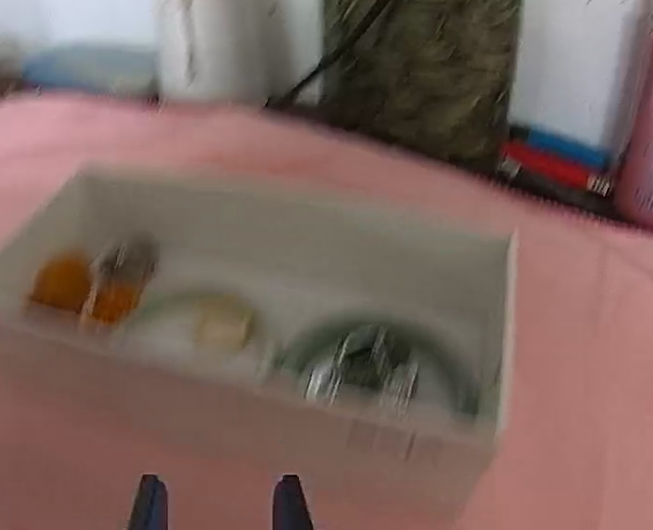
I want to know how far the spot at pixel (152, 35) is from the camera. Give it in inches. Around 17.1 inches.
Give me the range from the camera to the spot at pixel (458, 77). Give it in inches. Around 11.0 inches.
So how far away from us is the spot at pixel (231, 226) in this picture in inches? Around 9.5 inches.
Calculate the distance from the spot at pixel (458, 77) to the spot at pixel (429, 30). Give it in inches. Around 1.1 inches.
Say which is more distant from the camera: the spot at pixel (173, 92) or the spot at pixel (429, 30). The spot at pixel (173, 92).
What's the distance from my viewpoint to the spot at pixel (332, 137) in inches? Around 11.3 inches.
